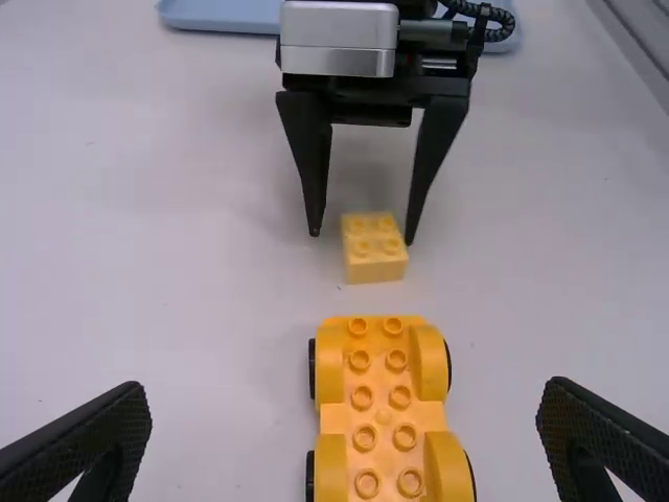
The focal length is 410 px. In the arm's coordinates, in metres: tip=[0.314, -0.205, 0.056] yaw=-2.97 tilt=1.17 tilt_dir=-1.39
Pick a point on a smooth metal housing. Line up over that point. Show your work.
Smooth metal housing: pixel (339, 40)
Where the gripper would land: (350, 472)
Gap right in the image ≈ 0.000 m
Gap up in the image ≈ 0.123 m
Image right, in the arm's axes = (cos(yaw), sin(yaw)) = (cos(-2.97), sin(-2.97)) = (-0.985, -0.171)
Image up, in the arm's axes = (-sin(yaw), cos(yaw)) = (0.171, -0.985)
Move = gap right × image right + gap up × image up = 0.000 × (-0.985, -0.171) + 0.123 × (0.171, -0.985) = (0.021, -0.121) m
Target = tip + move = (0.314, -0.205) + (0.021, -0.121) = (0.335, -0.326) m
Distance to move = √(0.021² + (-0.121)²) = 0.123 m
Lined up to begin with (within 0.02 m)? 0.123 ≥ 0.02, so no
